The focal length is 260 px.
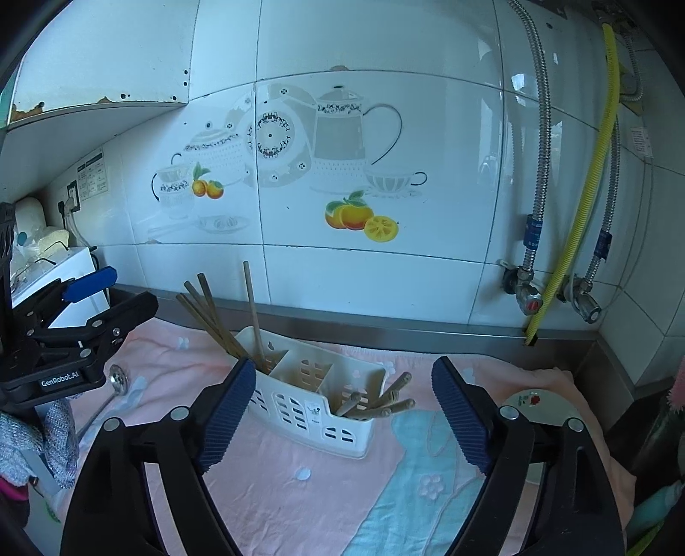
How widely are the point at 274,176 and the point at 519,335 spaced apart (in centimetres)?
45.3

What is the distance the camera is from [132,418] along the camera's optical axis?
31.2 centimetres

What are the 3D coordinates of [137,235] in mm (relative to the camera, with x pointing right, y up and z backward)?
(-430, 117, -424)

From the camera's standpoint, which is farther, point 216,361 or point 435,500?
point 216,361

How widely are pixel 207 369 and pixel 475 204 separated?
0.524m

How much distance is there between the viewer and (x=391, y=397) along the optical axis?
16.6 cm

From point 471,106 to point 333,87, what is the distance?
175mm

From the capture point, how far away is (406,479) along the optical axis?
0.920 ft

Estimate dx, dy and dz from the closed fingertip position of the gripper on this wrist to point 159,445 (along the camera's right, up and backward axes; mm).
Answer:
(-59, -12, 71)

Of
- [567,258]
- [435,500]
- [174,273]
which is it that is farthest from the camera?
[174,273]

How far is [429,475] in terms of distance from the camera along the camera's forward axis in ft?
0.921

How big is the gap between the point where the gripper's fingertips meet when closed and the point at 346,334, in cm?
28.4

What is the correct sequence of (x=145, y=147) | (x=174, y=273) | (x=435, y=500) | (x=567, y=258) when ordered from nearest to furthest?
(x=435, y=500) < (x=567, y=258) < (x=145, y=147) < (x=174, y=273)

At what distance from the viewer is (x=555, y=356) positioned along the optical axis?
1.178ft

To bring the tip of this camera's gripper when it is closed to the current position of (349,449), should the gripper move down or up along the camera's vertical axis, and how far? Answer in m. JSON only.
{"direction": "down", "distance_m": 0.172}

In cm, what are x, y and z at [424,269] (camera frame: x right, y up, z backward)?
(11.9, 3.1, -36.3)

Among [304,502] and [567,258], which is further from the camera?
[567,258]

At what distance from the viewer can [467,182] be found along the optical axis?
0.956 feet

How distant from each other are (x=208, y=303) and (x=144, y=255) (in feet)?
1.156

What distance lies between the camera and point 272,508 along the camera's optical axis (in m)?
0.239

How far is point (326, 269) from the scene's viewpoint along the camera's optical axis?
1.283ft

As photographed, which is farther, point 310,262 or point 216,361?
point 216,361

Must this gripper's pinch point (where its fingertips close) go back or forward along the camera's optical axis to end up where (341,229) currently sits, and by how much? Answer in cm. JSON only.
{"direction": "forward", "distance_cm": 22.7}

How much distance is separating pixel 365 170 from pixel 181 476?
0.340m

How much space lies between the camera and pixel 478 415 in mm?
77

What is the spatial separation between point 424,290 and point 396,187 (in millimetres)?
156

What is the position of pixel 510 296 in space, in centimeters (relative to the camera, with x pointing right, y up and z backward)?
(26.6, -0.8, -35.5)
